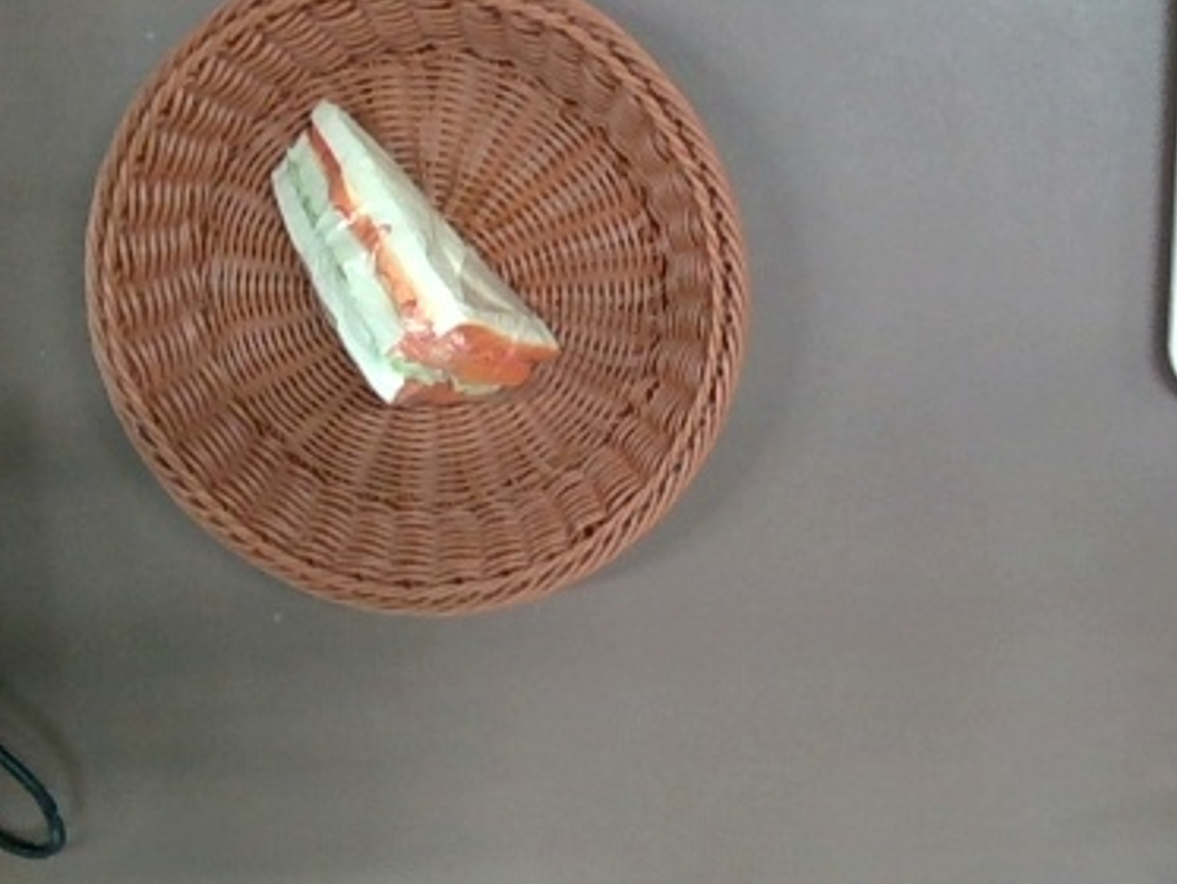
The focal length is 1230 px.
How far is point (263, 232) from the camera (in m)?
0.570
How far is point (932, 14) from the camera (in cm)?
57.8
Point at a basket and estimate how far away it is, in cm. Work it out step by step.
Position in the image: (534, 124)
Opposite edges: (180, 46), (655, 522)
Size in pixels = √((655 − 180)² + (522 − 46)²) = 672 px
Real size ≈ 29.3 cm
Depth = focal length × real size ÷ size in pixels = 1230 × 29.3 ÷ 672 = 53.6 cm
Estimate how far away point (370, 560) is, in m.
0.582
